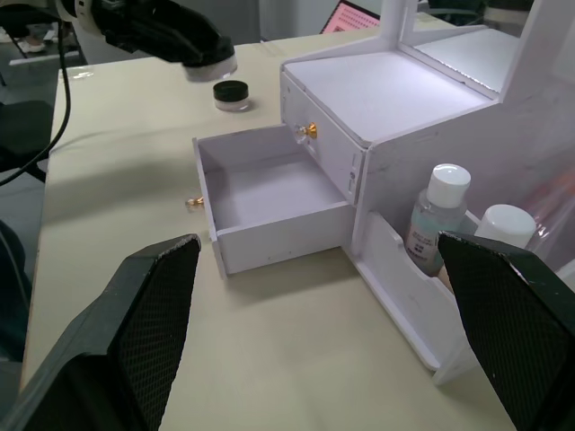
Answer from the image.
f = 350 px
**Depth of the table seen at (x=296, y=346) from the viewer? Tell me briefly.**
About 26.0 cm.

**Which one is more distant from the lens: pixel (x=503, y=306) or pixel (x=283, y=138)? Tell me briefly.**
Pixel (x=283, y=138).

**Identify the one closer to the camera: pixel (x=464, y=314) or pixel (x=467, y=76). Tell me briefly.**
Pixel (x=464, y=314) is closer to the camera.

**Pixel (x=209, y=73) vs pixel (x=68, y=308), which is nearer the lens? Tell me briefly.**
Closer: pixel (x=68, y=308)

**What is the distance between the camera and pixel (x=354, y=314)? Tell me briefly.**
I'd say 27.9 cm.

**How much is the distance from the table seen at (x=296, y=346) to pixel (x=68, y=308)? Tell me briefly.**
I get 19.0 cm.

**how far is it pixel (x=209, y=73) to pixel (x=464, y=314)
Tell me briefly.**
~31.9 cm

